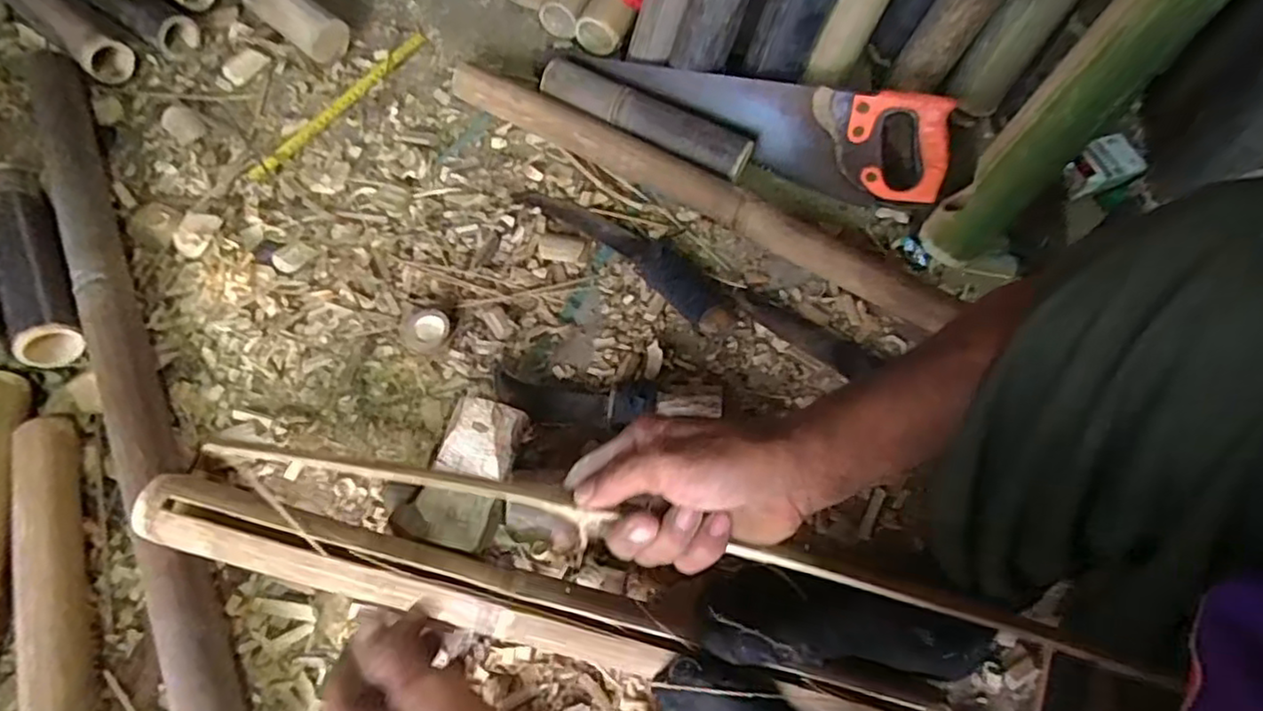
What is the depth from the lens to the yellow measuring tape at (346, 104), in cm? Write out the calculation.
Edges: (252, 178), (423, 34)
Physical size across the line of sight ≈ 28.6 cm
Apparent size = sqrt((423 - 252)^2 + (178 - 34)^2) = 224 px
Focal length ≈ 680 px
Depth = focal length * physical size / apparent size = 680 * 28.6 / 224 = 86.8 cm
